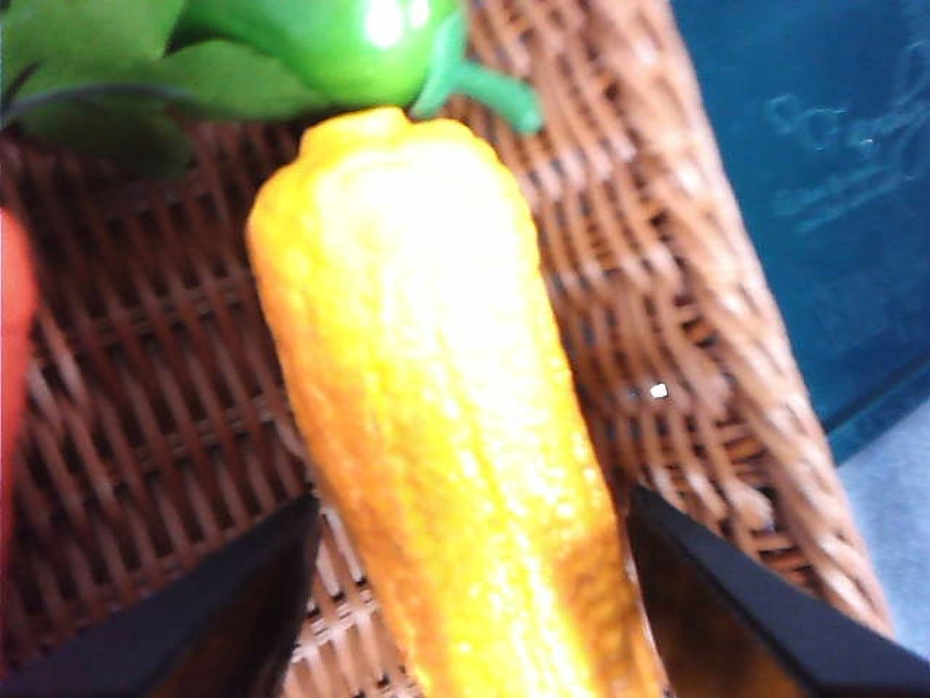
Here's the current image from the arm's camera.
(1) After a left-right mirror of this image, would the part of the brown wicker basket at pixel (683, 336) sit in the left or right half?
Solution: Left.
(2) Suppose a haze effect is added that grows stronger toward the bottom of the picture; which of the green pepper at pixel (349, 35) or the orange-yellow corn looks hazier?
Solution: The orange-yellow corn.
